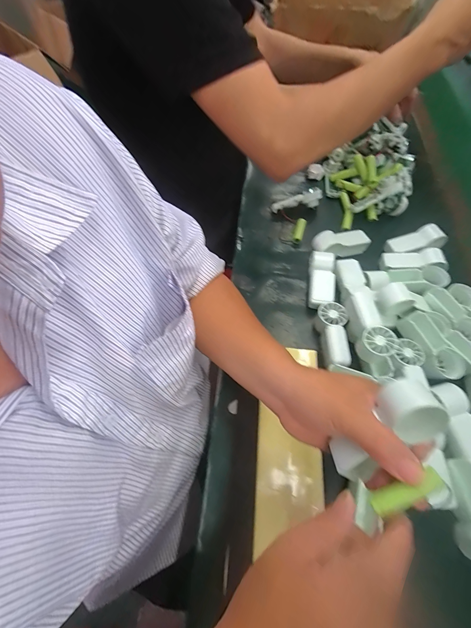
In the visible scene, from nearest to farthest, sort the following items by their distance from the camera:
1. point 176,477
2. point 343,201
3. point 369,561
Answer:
point 369,561 < point 176,477 < point 343,201

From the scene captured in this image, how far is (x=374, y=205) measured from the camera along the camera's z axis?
521 millimetres

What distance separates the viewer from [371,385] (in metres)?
0.246

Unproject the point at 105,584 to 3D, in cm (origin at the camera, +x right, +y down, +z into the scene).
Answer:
(-17.1, 35.6, 37.4)

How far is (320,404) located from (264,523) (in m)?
0.168

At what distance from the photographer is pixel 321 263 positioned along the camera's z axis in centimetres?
44.2

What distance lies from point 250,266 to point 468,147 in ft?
2.841

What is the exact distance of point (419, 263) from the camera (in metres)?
0.448

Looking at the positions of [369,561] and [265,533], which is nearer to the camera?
[369,561]

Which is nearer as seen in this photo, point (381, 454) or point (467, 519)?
point (381, 454)

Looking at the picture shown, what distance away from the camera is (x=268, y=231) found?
1.711 feet

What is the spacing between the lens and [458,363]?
37.5 cm

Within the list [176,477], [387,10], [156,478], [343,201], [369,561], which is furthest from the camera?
[387,10]

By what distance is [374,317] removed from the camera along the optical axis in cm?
36.4

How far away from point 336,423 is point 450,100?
1.127 metres

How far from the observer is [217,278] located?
371mm

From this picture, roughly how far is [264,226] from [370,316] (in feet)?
0.856

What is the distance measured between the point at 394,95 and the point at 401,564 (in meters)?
0.730

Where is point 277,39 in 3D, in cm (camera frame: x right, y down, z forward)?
(9.7, -63.7, 66.2)

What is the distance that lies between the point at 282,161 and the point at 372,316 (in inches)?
9.11

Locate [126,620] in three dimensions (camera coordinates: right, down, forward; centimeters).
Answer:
(-29.9, 83.9, 78.0)

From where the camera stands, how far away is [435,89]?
840mm
